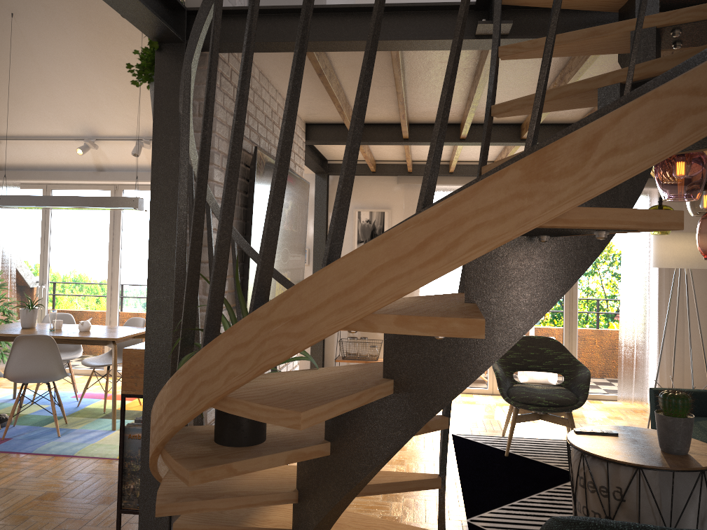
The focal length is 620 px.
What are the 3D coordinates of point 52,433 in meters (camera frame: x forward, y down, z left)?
(4.93, 1.32, 2.36)

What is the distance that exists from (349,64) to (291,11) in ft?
2.51

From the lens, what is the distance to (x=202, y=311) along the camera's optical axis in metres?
2.72

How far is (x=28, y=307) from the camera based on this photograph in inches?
218

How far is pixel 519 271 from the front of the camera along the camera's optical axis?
66.9 inches

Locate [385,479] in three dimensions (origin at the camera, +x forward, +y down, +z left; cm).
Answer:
(228, 77, -11)

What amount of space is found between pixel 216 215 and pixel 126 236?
5.17 m

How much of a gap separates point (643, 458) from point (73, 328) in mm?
4755

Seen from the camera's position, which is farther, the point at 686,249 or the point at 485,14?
the point at 686,249

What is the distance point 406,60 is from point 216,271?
2012mm

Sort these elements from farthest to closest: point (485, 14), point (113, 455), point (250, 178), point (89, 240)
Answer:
point (89, 240)
point (113, 455)
point (250, 178)
point (485, 14)

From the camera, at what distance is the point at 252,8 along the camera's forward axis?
1.56 m

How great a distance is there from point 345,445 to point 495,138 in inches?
132

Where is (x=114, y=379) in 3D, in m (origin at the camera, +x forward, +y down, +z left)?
(5.06, 0.93, 1.93)

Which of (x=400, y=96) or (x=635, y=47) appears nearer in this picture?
(x=635, y=47)

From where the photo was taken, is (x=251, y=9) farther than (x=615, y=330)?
No

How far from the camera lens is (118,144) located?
22.0 feet

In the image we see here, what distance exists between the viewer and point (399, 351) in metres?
1.78

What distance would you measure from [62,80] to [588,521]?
6.29 metres

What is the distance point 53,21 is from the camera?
560 centimetres

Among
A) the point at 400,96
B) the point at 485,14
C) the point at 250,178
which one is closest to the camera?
the point at 485,14

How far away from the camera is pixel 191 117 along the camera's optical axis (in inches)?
83.3

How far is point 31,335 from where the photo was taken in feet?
15.3
